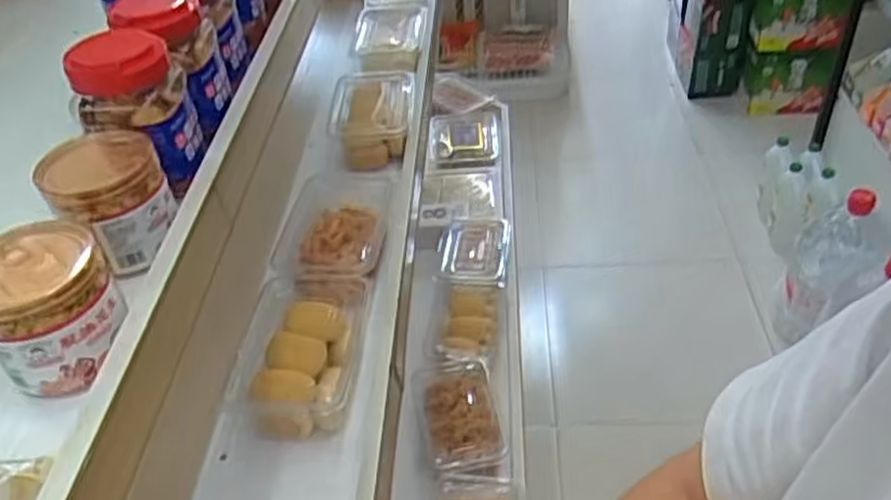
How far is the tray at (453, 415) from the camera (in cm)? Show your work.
Endpoints: (447, 361), (471, 466)
True size ≈ 18.2 cm
Apparent size = sqrt((471 - 447)^2 + (466 - 361)^2) = 108 px
Focal length ≈ 760 px
Distance = focal length * true size / apparent size = 760 * 18.2 / 108 = 128.1 cm
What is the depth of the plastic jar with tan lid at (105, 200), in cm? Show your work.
Endpoints: (42, 156), (151, 265)
True size ≈ 14.0 cm
Apparent size = sqrt((151 - 42)^2 + (265 - 156)^2) = 154 px
Distance = focal length * true size / apparent size = 760 * 14.0 / 154 = 69.1 cm
